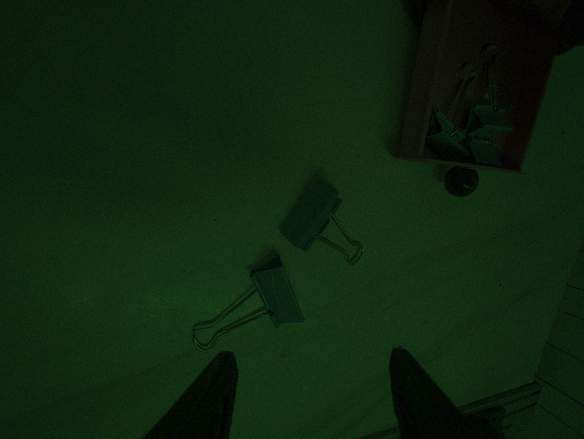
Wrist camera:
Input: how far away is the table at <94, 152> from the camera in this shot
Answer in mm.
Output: From the viewpoint of this photo, the table at <94, 152> is 139 millimetres away.
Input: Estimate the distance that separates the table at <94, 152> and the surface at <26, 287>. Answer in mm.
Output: The direct distance between the table at <94, 152> and the surface at <26, 287> works out to 77 millimetres.
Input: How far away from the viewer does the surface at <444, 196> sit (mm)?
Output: In camera coordinates, the surface at <444, 196> has a depth of 278 millimetres.
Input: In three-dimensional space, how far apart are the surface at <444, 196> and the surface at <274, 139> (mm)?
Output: The distance from the surface at <444, 196> to the surface at <274, 139> is 216 millimetres.
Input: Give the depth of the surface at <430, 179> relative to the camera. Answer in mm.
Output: The surface at <430, 179> lies at roughly 262 millimetres from the camera.
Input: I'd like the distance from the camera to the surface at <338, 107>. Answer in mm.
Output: The estimated depth of the surface at <338, 107> from the camera is 197 millimetres.
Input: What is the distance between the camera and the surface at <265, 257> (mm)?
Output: The camera sees the surface at <265, 257> at a depth of 197 millimetres.
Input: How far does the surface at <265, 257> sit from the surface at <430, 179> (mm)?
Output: Between the surface at <430, 179> and the surface at <265, 257>, the distance is 196 millimetres.
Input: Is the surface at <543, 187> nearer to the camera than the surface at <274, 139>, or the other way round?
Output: Measured from the camera, the closer of the surface at <274, 139> and the surface at <543, 187> is the surface at <274, 139>.
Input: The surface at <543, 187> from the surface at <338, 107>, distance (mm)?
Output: The vector from the surface at <543, 187> to the surface at <338, 107> has a length of 428 millimetres.
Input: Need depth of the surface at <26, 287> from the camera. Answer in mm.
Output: The estimated depth of the surface at <26, 287> from the camera is 139 millimetres.
